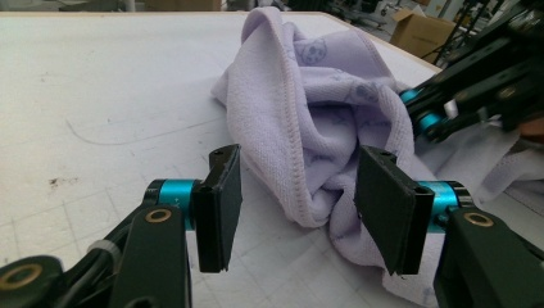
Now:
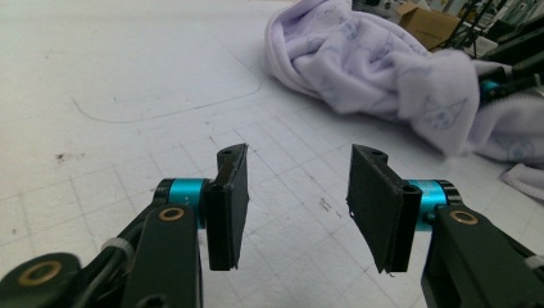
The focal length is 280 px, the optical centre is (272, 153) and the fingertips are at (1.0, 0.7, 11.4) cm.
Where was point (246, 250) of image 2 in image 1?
[239, 273]
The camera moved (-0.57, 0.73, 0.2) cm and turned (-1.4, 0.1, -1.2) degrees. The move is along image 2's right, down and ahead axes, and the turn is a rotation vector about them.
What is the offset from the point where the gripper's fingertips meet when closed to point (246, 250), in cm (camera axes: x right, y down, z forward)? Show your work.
In image 1: (239, 273)
Lens distortion: small
Corrected for the turn = (239, 273) rotated by (1.4, -0.1, 1.2) degrees = (236, 264)
Disparity in y = 264 − 250 = 14 px
Pixels from centre = 264 − 153 = 111 px
Depth = (focal length × move down − pixels from centre × move ahead) ÷ disparity = (280 × 0.73 − 111 × 0.2) ÷ 14 = (204.4 − 22.2) ÷ 14 = 182.2 ÷ 14 = 13.0 cm
Right of the camera = (x − centre x) × depth ÷ focal length = (246 − 272) × 13.0 ÷ 280 = -1.2 cm
Down from the camera = (y − centre y) × depth ÷ focal length = (250 − 153) × 13.0 ÷ 280 = 4.5 cm
Offset = (right, down, depth) − fingertips = (-1.2, 4.5, 13.0) − (1.0, 0.7, 11.4) = (-2.2, 3.8, 1.6) cm
Between the fingers? no
